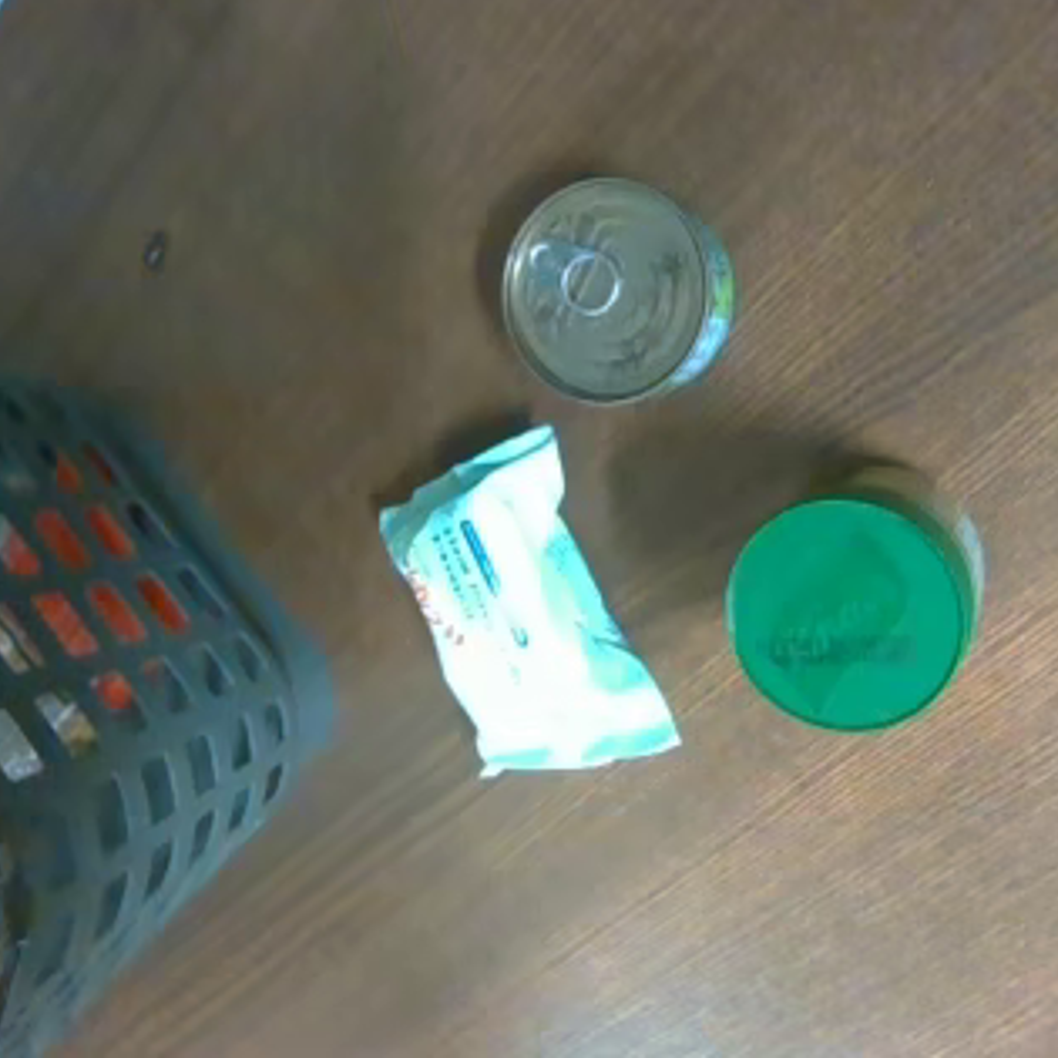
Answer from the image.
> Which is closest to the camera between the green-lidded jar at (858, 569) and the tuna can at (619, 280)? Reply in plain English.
The green-lidded jar is nearer.
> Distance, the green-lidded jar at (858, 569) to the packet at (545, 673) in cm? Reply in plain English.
I'd say 13.2 cm.
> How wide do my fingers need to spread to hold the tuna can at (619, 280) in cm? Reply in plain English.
Just about 7.9 cm.
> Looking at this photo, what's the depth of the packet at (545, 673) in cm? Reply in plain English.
Its depth is about 38.3 cm.
